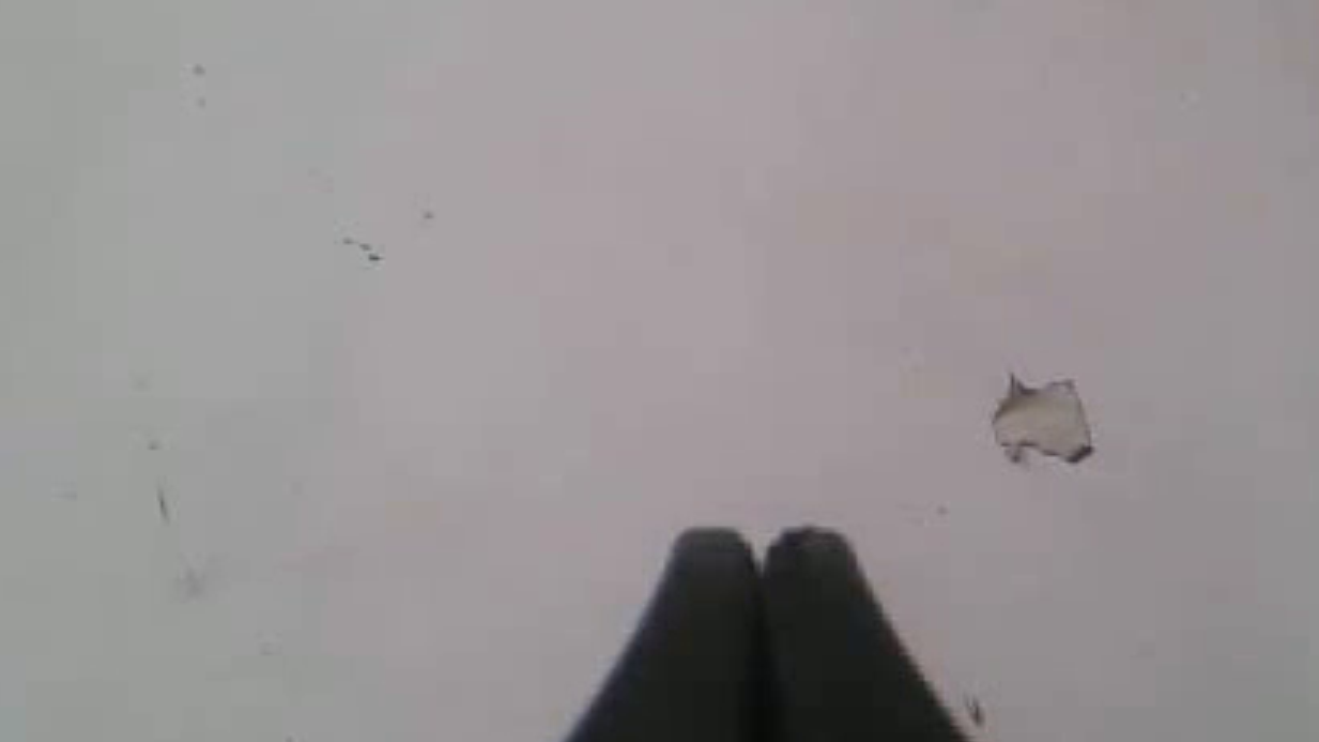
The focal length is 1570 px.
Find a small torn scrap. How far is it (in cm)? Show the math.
Pixel: (1041, 422)
Opposite edges: (993, 419), (1086, 419)
Apparent size = 1086 - 993 = 93 px
Physical size ≈ 2.0 cm
Depth = focal length · physical size / apparent size = 1570 · 2.0 / 93 = 33.8 cm
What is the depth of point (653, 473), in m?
0.291
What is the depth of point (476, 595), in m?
0.267
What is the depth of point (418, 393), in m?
0.295
